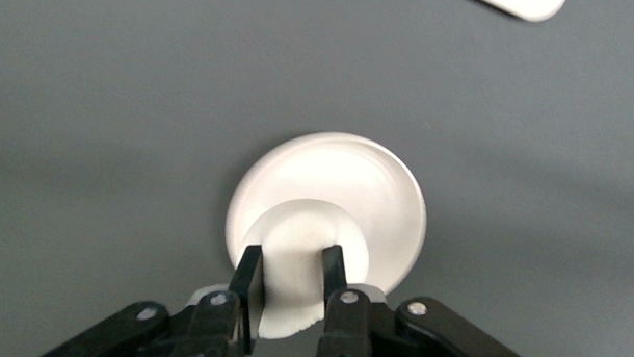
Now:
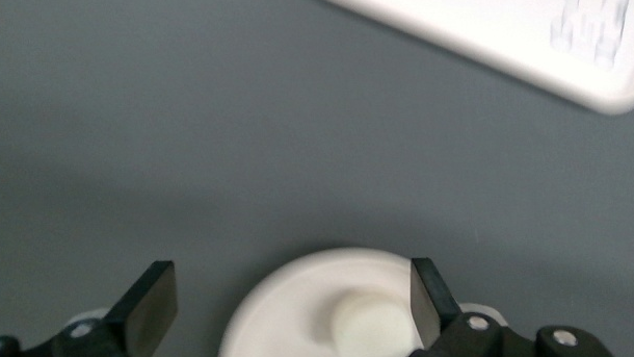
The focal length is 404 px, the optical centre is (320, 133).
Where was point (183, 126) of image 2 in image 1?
[190, 33]
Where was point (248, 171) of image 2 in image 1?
[246, 71]
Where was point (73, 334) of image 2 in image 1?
on the gripper
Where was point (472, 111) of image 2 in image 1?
[426, 20]
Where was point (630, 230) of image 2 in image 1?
[545, 115]
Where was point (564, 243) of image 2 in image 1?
[497, 126]
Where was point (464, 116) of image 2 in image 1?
[419, 23]
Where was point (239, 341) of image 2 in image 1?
[245, 206]
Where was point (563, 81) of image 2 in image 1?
out of view
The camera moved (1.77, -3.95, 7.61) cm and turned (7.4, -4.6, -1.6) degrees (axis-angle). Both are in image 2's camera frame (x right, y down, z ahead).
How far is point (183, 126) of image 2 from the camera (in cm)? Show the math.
In image 1: (190, 33)
Lens distortion: small
With the camera's turn undone = (190, 33) rotated by (-7.4, 4.6, 1.6) degrees = (230, 86)
Parallax in x = 230 - 183 = 47 px
Pixels from centre = 230 - 320 = -90 px
Depth = (focal length * move right - pixels from centre * move ahead) / parallax = (404 * 1.77 - (-90) * 7.61) / 47 = (715.08 - (-684.9)) / 47 = 1399.98 / 47 = 29.8 cm
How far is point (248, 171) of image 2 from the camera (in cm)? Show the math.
In image 1: (246, 71)
Lens distortion: small
With the camera's turn undone = (246, 71) rotated by (-7.4, 4.6, 1.6) degrees = (281, 123)
Parallax in y = 123 - 171 = -48 px
Pixels from centre = 123 - 133 = -10 px
Depth = (focal length * move down - pixels from centre * move ahead) / parallax = (404 * (-3.95) - (-10) * 7.61) / (-48) = (-1595.8 - (-76.1)) / (-48) = -1519.7 / (-48) = 31.7 cm
